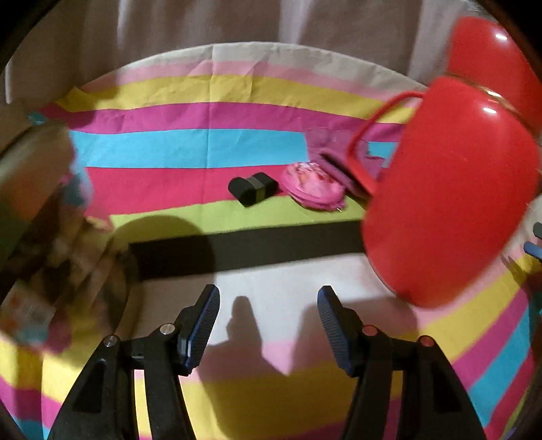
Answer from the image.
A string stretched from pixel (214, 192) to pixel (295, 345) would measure 0.17 m.
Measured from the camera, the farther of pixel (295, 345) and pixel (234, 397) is pixel (295, 345).
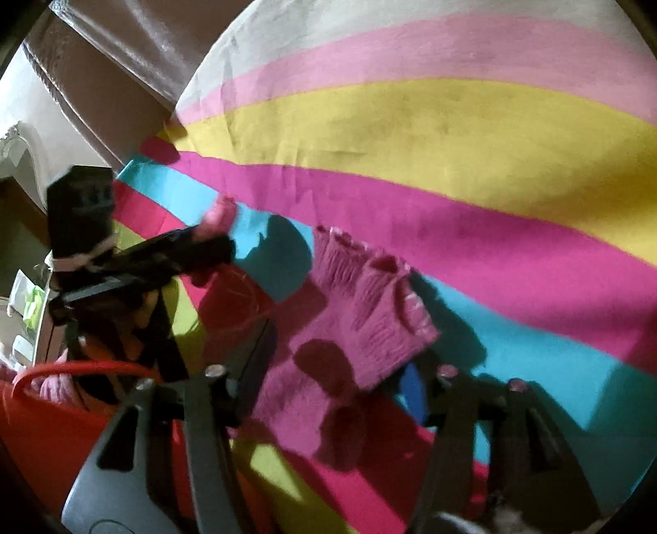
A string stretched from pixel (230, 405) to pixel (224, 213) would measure 0.13 m.
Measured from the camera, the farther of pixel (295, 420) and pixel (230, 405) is pixel (295, 420).
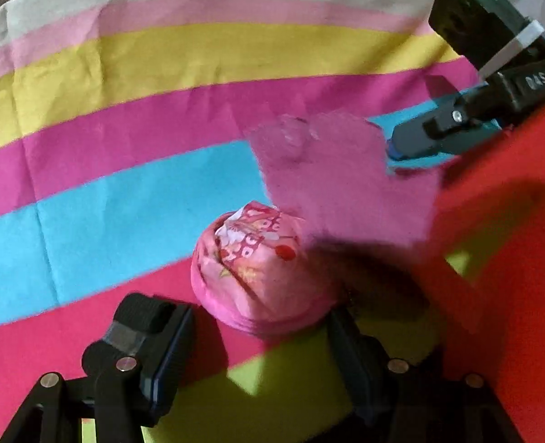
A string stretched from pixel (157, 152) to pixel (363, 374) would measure 0.16 m.
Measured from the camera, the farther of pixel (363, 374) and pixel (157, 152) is pixel (157, 152).
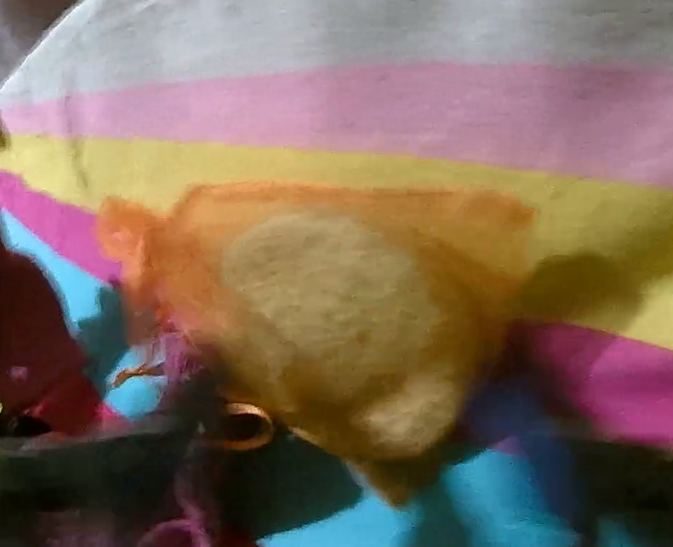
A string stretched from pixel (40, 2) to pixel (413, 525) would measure 0.33 m.
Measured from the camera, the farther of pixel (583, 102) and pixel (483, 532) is pixel (483, 532).
